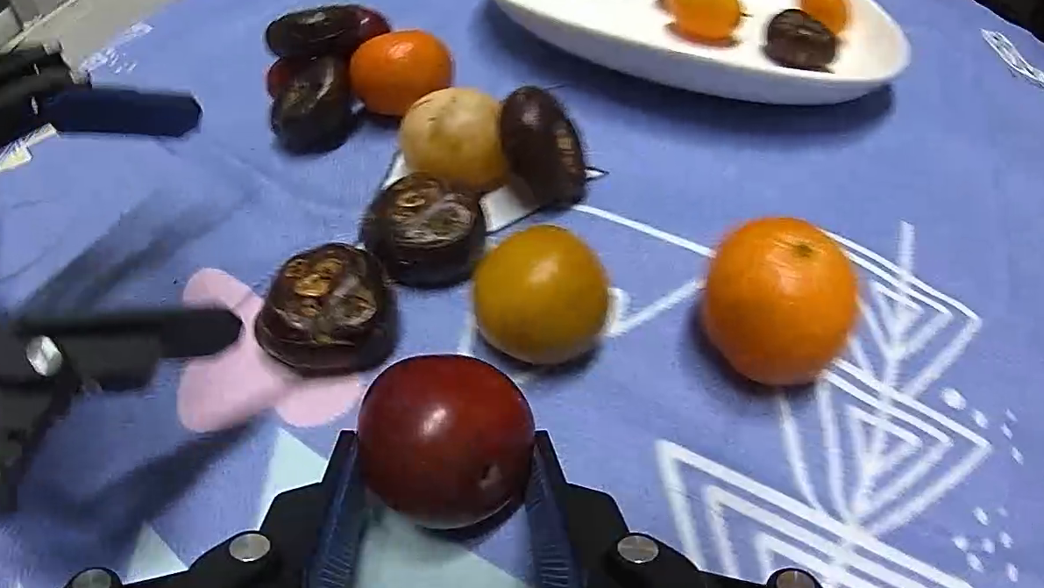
The estimated depth of the red plum from the camera is 4 in.
